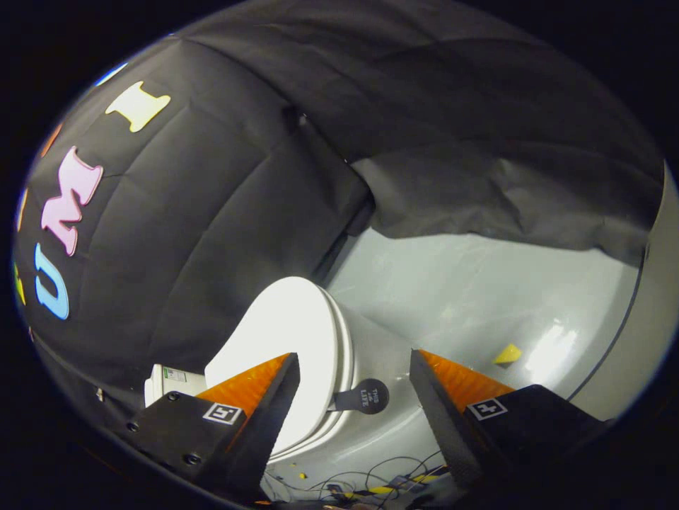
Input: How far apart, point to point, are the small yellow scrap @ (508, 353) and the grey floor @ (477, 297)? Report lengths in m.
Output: 0.194 m.
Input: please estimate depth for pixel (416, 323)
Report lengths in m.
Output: 0.599 m.
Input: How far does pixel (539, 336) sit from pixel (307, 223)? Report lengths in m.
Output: 0.779 m.
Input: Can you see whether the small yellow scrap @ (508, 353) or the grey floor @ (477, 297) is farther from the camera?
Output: The grey floor.
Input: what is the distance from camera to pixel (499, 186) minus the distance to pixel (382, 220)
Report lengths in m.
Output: -0.465 m.
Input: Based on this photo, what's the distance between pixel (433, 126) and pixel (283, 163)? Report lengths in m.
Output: 0.445 m.
